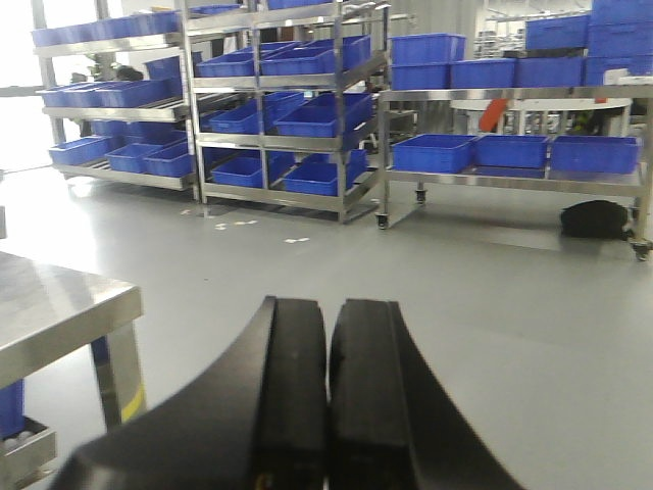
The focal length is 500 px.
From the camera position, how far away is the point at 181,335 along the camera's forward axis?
210.3cm

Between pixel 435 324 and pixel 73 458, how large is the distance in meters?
2.116

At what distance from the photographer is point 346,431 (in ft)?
0.244

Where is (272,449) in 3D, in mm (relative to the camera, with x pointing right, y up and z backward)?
(-6, -32, -72)

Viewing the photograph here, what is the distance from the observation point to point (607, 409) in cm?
155.7

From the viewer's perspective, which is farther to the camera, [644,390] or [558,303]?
[558,303]

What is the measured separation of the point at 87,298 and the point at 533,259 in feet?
7.995

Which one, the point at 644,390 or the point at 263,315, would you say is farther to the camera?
the point at 644,390

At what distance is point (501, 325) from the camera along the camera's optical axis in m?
2.043

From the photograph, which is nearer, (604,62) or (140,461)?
(140,461)

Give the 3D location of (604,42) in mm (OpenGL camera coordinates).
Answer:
(1374, 853, -2413)

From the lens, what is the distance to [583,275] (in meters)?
2.412

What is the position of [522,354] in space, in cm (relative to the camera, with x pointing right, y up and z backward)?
(75.7, -48.3, -185.0)

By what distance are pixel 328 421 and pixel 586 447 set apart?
64.84 inches

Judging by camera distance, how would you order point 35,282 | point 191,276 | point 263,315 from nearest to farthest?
point 263,315, point 35,282, point 191,276

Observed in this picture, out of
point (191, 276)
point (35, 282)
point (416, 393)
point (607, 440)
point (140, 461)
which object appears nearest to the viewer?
point (140, 461)

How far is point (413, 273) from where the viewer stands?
2538mm

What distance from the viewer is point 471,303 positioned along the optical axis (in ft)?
7.260

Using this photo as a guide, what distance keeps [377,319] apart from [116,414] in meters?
0.619

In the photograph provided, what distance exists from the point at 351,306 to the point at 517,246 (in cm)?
289.8

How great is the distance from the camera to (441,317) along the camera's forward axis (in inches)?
83.44

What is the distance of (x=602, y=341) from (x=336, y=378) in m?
2.144

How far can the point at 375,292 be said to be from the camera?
235.5cm
